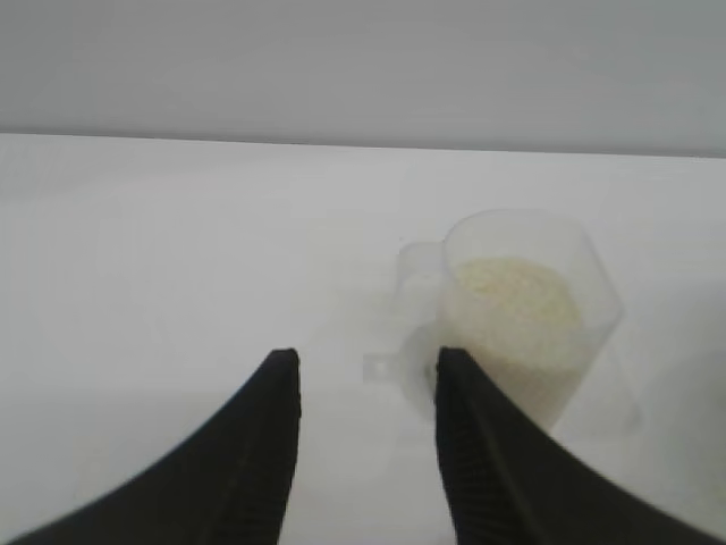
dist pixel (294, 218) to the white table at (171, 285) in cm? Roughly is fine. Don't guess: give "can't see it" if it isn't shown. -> Roughly 9 cm.
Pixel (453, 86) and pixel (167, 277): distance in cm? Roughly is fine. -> roughly 26 cm
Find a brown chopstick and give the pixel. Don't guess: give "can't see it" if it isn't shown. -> can't see it
